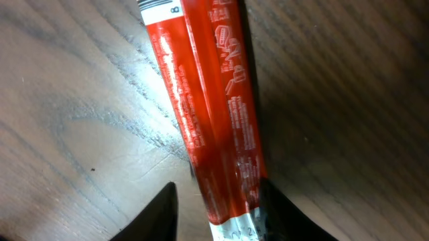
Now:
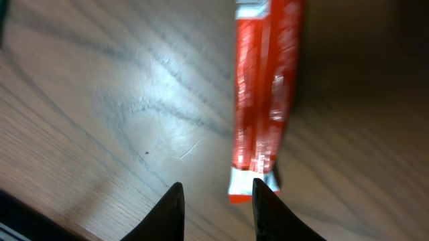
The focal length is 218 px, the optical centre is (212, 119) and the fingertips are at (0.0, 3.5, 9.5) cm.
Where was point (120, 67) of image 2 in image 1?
[52, 57]
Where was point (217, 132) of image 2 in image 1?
[180, 156]
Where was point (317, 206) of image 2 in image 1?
out of view
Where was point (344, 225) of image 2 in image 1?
out of view
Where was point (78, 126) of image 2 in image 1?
[8, 127]
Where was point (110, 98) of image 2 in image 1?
[43, 97]
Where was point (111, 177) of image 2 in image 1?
[52, 191]
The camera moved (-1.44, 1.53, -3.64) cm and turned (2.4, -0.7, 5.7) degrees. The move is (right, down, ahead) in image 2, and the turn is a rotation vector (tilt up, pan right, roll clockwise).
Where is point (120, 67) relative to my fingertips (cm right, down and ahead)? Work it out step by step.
Match in image 1: (52, 57)
Lens distortion: small
Corrected for the turn = (52, 57) rotated by (-2.4, 0.7, -5.7) degrees = (53, 83)
Disparity in x = 53 − 120 = -67 px
Pixels from centre = 53 − 212 = -159 px
Depth = (focal length × move right − pixels from centre × move ahead) ÷ disparity = (218 × (-1.44) − (-159) × (-3.64)) ÷ (-67) = (-313.92 − 578.76) ÷ (-67) = -892.68 ÷ (-67) = 13.3 cm
Right of the camera = (x − centre x) × depth ÷ focal length = (120 − 212) × 13.3 ÷ 218 = -5.6 cm
Down from the camera = (y − centre y) × depth ÷ focal length = (67 − 119) × 13.3 ÷ 218 = -3.2 cm
From the fingertips = (right, down, depth) − fingertips = (-5.6, -3.2, 13.3) − (0.0, 3.5, 9.5) = (-5.6, -6.7, 3.8) cm
Between the fingers? no
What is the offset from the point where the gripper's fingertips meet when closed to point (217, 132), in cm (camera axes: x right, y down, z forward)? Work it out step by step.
Match in image 1: (180, 156)
Lens distortion: small
Corrected for the turn = (180, 156) rotated by (-2.4, 0.7, -5.7) degrees = (187, 168)
Disparity in y = 168 − 132 = 36 px
Pixels from centre = 168 − 119 = 49 px
Depth = (focal length × move down − pixels from centre × move ahead) ÷ disparity = (218 × 1.53 − 49 × (-3.64)) ÷ 36 = (333.54 − (-178.36)) ÷ 36 = 511.9 ÷ 36 = 14.2 cm
Right of the camera = (x − centre x) × depth ÷ focal length = (217 − 212) × 14.2 ÷ 218 = 0.3 cm
Down from the camera = (y − centre y) × depth ÷ focal length = (132 − 119) × 14.2 ÷ 218 = 0.8 cm
From the fingertips = (right, down, depth) − fingertips = (0.3, 0.8, 14.2) − (0.0, 3.5, 9.5) = (0.3, -2.7, 4.7) cm
Between the fingers? no
